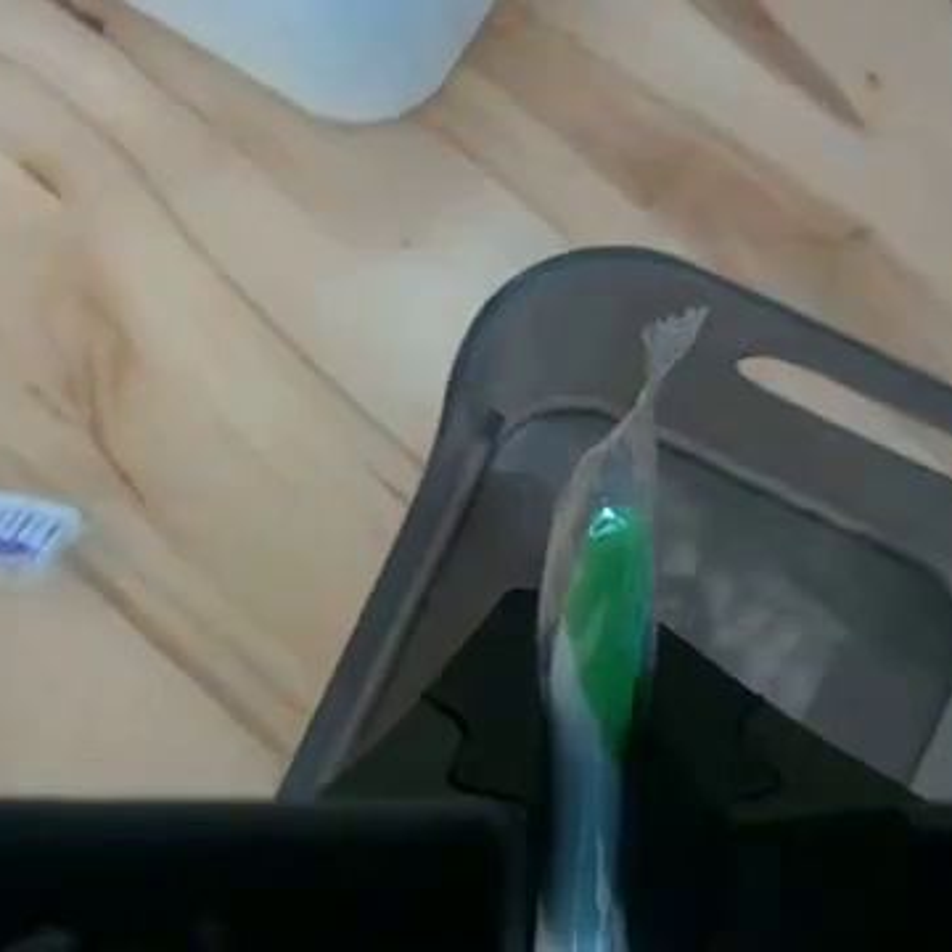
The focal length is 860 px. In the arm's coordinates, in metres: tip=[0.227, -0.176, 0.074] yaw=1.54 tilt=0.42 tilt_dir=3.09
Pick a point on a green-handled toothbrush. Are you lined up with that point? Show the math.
Green-handled toothbrush: pixel (601, 614)
Where the gripper would land: (528, 587)
Error right in the image ≈ 0.002 m
Error up in the image ≈ 0.004 m
Image right, in the arm's axes = (cos(yaw), sin(yaw)) = (cos(1.54), sin(1.54)) = (0.031, 1.000)
Image up, in the arm's axes = (-sin(yaw), cos(yaw)) = (-1.000, 0.031)
Move = error right × image right + error up × image up = 0.002 × (0.031, 1.000) + 0.004 × (-1.000, 0.031) = (-0.004, 0.002) m
New position = tip + move = (0.227, -0.176) + (-0.004, 0.002) = (0.223, -0.174) m
Distance to move = √((-0.004)² + 0.002²) = 0.004 m
Lined up (within 0.02 m)? 0.004 < 0.02, so yes
